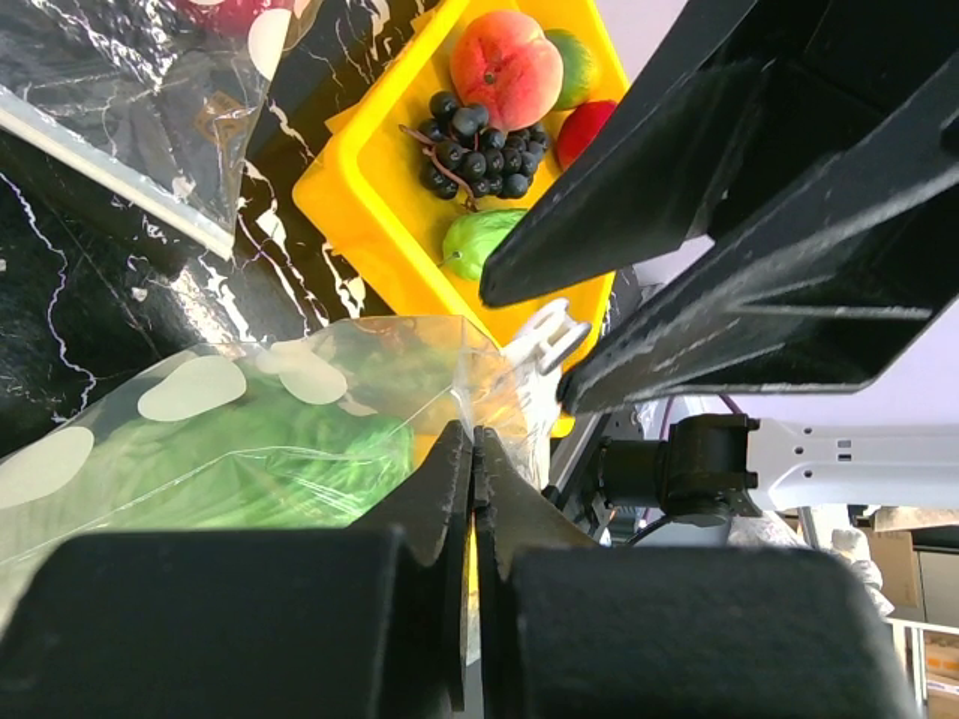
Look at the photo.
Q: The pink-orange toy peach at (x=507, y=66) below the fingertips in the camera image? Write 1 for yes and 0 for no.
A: 0
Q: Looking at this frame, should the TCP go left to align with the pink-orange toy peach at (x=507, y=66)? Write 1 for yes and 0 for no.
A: 0
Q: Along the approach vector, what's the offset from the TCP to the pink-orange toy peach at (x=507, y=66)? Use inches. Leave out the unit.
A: 13.3
